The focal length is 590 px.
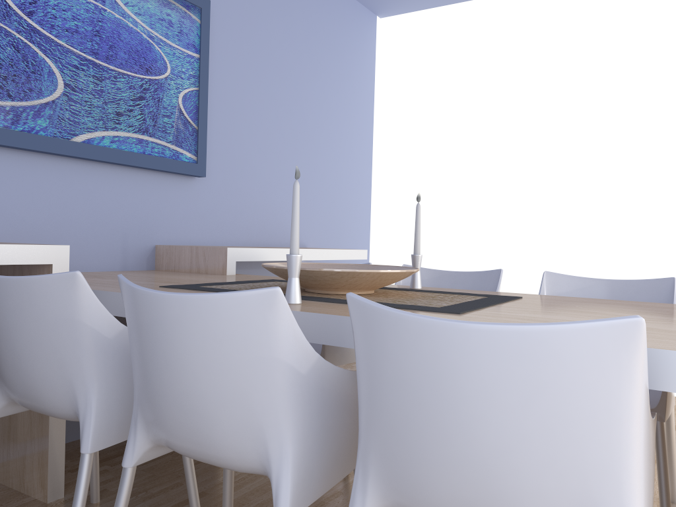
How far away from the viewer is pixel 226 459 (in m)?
1.14

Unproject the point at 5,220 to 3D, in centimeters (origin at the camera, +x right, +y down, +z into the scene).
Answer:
(-126, -13, 221)

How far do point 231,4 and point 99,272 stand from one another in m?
1.67

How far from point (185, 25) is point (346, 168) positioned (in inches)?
69.1

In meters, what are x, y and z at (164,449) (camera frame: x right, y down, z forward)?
(-0.40, 0.45, 1.35)

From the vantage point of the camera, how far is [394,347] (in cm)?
88

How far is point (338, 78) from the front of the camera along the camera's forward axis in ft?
13.8

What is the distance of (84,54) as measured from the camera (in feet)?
7.84

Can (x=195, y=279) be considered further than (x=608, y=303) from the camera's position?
Yes

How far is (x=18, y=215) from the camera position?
7.39 ft

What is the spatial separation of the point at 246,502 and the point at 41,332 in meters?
0.95

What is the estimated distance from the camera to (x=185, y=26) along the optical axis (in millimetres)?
2855

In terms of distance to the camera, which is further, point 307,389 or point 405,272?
point 405,272

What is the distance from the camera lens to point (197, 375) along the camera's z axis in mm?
1102

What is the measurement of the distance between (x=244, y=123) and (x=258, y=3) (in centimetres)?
72

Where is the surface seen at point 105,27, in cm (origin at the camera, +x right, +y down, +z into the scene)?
(-98, -95, 247)

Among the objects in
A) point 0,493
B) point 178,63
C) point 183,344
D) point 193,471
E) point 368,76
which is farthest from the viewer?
point 368,76

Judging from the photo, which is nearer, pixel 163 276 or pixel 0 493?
pixel 0 493

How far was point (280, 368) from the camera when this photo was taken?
3.51 feet

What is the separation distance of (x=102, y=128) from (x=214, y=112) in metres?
0.78

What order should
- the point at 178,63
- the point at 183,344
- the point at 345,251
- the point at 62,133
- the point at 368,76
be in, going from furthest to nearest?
the point at 368,76 → the point at 345,251 → the point at 178,63 → the point at 62,133 → the point at 183,344

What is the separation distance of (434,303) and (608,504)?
817 millimetres

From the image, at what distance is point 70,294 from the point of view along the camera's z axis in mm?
1349
